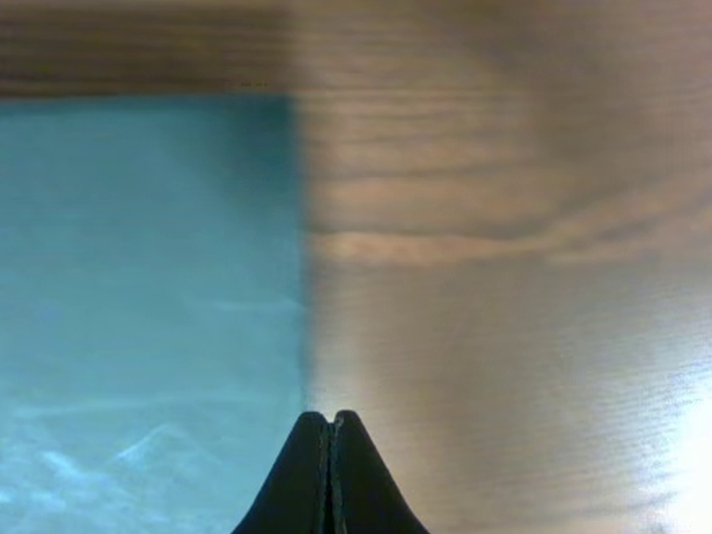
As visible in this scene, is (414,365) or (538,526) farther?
(538,526)

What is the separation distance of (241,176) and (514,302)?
161 millimetres

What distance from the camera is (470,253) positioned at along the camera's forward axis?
0.926 feet

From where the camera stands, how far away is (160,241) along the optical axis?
24.0 centimetres

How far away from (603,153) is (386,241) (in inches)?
5.07

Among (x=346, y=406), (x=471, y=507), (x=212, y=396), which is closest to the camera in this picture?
(x=212, y=396)

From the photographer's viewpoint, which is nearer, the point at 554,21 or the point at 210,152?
the point at 210,152

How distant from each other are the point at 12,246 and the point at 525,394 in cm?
27.7

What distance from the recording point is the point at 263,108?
9.42 inches

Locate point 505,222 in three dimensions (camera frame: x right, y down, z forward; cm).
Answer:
(7.8, -2.4, 28.4)

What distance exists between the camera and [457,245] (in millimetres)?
279

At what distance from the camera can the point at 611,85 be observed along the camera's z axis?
28.4 centimetres

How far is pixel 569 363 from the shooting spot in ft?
1.03

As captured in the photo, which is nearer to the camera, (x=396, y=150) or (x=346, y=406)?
(x=396, y=150)

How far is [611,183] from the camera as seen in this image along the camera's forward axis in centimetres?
29.6

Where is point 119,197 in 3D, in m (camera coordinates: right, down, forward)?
(-0.106, -0.031, 0.231)

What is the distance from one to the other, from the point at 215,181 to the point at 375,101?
85mm

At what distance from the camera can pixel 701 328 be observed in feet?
1.10

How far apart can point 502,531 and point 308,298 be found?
19.4 centimetres

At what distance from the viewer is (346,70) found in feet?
0.81

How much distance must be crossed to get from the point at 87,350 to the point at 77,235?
0.178 ft

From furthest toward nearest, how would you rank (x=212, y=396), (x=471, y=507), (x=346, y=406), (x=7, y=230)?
(x=471, y=507) → (x=346, y=406) → (x=212, y=396) → (x=7, y=230)

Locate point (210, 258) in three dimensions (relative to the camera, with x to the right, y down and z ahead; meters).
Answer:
(-0.069, -0.004, 0.247)
